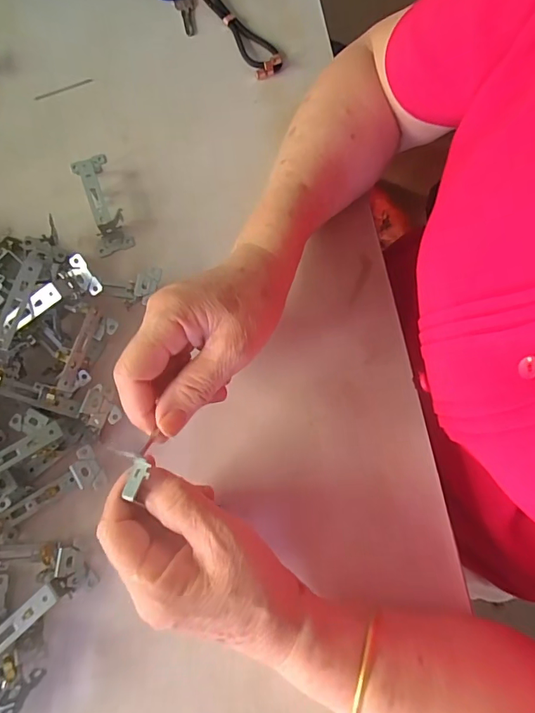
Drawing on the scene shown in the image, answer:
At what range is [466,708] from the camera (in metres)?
0.27

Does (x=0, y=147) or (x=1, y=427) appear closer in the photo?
(x=1, y=427)

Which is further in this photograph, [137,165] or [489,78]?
[137,165]

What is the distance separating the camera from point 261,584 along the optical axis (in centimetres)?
26.1

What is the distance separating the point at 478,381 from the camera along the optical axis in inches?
10.23

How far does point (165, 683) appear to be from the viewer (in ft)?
1.06

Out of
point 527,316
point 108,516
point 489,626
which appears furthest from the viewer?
point 489,626

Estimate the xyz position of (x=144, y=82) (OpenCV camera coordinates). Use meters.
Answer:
(-0.129, -0.289, 0.424)

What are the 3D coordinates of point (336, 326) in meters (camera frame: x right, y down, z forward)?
(0.057, -0.028, 0.373)

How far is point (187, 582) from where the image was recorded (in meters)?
0.25

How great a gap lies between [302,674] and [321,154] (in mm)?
333

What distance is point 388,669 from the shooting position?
0.28 meters

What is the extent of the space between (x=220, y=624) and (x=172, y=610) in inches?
1.10

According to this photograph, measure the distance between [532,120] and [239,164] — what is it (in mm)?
253

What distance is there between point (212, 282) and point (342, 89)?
20.2 cm

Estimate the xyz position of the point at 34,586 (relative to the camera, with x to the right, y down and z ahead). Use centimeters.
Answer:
(-16.7, 16.1, 32.7)

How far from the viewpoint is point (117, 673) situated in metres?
0.33

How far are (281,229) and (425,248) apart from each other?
0.10 meters

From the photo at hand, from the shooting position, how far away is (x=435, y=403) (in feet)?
1.02

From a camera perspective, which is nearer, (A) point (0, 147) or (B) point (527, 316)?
(B) point (527, 316)

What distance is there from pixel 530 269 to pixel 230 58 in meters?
0.37

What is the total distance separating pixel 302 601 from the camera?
281mm

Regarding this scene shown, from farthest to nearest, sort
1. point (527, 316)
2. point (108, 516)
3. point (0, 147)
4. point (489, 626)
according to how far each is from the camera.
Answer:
1. point (0, 147)
2. point (489, 626)
3. point (108, 516)
4. point (527, 316)
